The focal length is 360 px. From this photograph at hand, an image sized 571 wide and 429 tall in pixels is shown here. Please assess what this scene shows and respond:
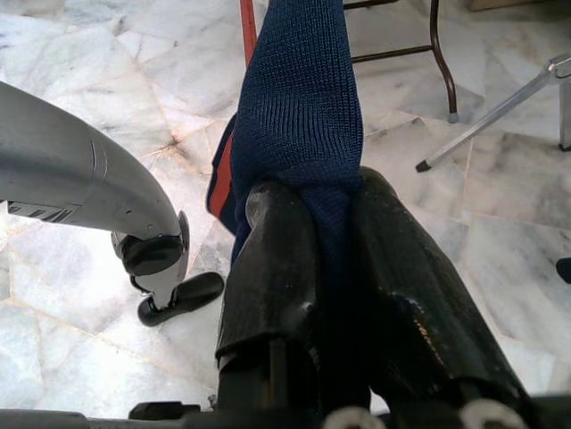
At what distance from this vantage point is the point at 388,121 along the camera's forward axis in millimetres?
1070

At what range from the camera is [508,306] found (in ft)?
2.656

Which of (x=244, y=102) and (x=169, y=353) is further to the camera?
(x=169, y=353)

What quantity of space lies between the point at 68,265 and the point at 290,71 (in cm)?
91.8

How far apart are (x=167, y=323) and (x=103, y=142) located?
0.547 metres

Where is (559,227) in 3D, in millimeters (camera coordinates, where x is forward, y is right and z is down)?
(906, 695, 44)

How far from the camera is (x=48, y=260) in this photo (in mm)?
841

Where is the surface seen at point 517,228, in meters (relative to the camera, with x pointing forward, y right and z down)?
(0.903, 0.584, 0.047)

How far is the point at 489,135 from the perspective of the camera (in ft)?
3.444

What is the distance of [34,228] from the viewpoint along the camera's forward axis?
0.883 m

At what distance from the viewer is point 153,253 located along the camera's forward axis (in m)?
0.456

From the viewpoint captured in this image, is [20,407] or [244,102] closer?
[244,102]

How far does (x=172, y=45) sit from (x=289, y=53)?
1332mm

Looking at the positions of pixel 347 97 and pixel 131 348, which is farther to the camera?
pixel 131 348

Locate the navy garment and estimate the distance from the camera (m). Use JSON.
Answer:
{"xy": [303, 117], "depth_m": 0.088}

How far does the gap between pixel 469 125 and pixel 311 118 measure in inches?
45.02

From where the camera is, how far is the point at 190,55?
121.9cm

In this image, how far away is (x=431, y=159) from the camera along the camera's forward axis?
3.139 ft
